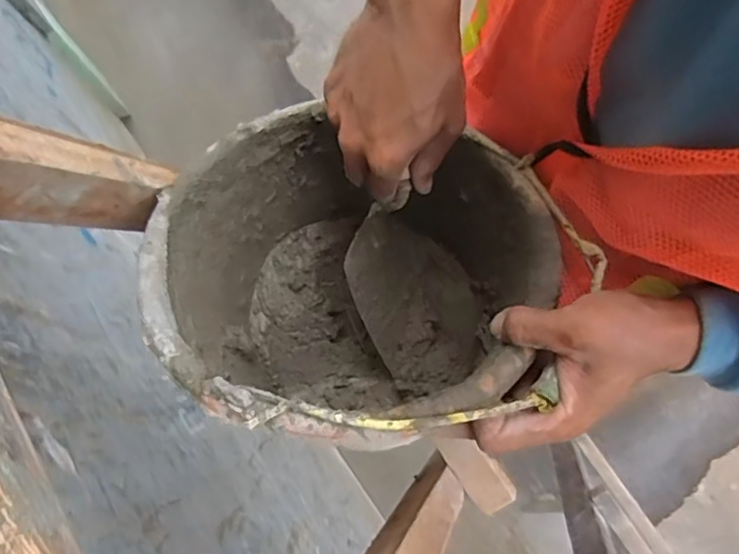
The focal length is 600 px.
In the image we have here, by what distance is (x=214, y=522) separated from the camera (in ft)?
2.48

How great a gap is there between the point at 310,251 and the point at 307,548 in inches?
27.82

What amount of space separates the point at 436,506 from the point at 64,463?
0.33 metres

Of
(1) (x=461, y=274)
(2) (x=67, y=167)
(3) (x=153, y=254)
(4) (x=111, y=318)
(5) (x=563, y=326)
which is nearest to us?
(5) (x=563, y=326)

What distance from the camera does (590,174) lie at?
1.201 ft

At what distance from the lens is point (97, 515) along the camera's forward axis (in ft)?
1.71

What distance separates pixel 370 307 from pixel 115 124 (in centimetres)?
217.0

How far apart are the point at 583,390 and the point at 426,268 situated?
21.7cm

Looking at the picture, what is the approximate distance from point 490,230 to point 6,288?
52.0 cm

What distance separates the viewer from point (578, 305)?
0.33 metres

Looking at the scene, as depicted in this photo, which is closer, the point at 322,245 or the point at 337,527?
the point at 322,245

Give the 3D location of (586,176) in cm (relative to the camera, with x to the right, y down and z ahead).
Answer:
(13.5, -6.2, 37.2)

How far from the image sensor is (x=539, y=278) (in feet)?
1.25

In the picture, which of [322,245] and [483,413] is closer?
[483,413]

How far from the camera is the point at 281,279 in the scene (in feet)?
1.79

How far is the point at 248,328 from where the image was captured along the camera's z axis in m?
0.53

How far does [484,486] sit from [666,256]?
0.34 meters

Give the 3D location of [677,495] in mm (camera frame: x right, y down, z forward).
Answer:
(1185, 840, 2301)

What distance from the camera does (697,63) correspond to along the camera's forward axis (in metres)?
0.25

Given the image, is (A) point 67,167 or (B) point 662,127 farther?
(A) point 67,167

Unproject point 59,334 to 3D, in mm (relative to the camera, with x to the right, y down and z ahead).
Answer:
(-358, 67, 690)

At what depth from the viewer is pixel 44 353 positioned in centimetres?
62.5

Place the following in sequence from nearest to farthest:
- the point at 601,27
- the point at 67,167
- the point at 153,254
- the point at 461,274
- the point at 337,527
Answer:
the point at 601,27
the point at 67,167
the point at 153,254
the point at 461,274
the point at 337,527
